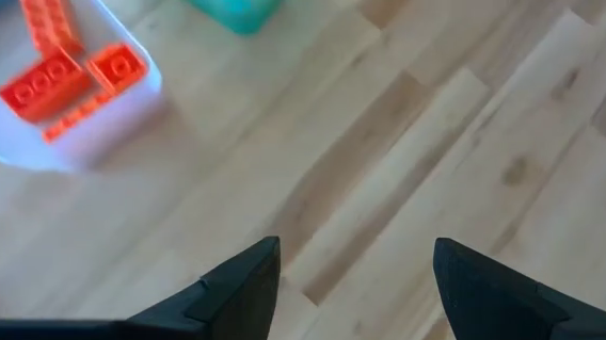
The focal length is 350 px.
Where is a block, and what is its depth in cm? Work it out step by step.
Pixel: (48, 86)
Edges: (12, 111), (79, 65)
Span in the image = sqrt((79 - 12)^2 + (111 - 65)^2) = 81 px
True span: about 6.3 cm
Distance = focal length * true span / span in the image = 350 * 6.3 / 81 = 27.2 cm
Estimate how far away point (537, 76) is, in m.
0.365
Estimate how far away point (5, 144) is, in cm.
26.4
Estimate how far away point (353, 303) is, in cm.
30.4
